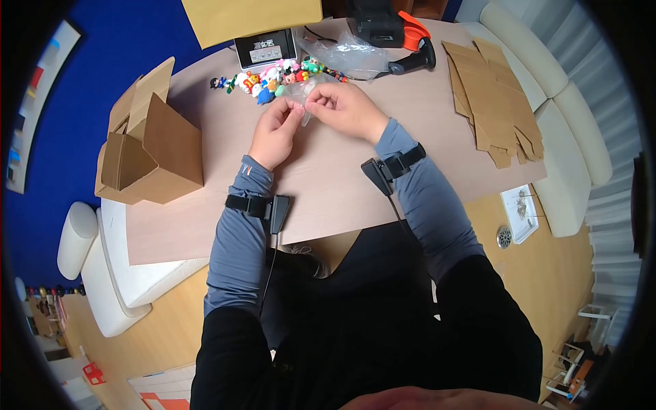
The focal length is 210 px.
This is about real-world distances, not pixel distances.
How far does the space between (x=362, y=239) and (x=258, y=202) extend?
367 millimetres

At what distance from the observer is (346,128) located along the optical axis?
0.312m

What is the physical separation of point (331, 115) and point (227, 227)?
24.7 cm

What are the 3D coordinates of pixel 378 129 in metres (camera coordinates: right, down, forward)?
(0.080, -0.117, 0.306)

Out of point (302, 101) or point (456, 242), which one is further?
point (302, 101)

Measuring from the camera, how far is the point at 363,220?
0.391 metres

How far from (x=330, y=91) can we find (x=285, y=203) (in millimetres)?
204

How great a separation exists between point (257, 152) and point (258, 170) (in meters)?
0.029

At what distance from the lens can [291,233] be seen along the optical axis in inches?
15.44

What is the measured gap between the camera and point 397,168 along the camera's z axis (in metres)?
0.316

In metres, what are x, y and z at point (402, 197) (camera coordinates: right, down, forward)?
(0.128, -0.013, 0.340)

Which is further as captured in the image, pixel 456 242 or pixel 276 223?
pixel 276 223

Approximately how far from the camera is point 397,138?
11.96 inches

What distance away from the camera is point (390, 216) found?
15.36 inches

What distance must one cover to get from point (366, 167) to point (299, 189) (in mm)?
134

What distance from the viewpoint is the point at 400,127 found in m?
0.313

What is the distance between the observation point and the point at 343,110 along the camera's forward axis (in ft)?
0.991

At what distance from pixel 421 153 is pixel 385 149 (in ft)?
0.190

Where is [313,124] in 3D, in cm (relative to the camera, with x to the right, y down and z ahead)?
(-2.9, -16.4, 40.8)

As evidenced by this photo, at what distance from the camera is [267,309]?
50.5 cm
